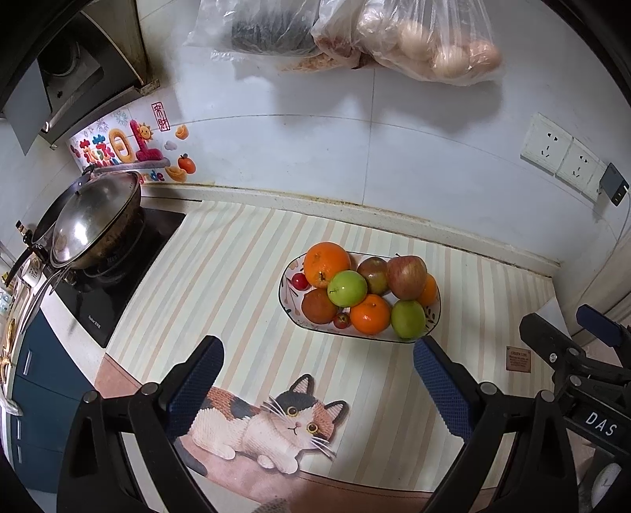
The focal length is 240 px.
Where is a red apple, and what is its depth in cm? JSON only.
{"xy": [407, 271], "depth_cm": 30.9}
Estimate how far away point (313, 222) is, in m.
0.52
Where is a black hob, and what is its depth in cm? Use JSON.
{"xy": [118, 272], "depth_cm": 43.7}
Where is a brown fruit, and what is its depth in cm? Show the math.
Position in the image: (318, 306)
Edges: (308, 292), (328, 323)
Span in the image = sqrt((328 - 308)**2 + (323 - 292)**2) = 37 px
True span ~ 5.4 cm
Distance from the camera = focal length * true span / span in the image = 240 * 5.4 / 37 = 35.0 cm
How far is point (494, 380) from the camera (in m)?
0.30
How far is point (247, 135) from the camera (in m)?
0.41
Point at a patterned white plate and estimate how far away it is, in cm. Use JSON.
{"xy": [291, 312], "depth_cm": 37.5}
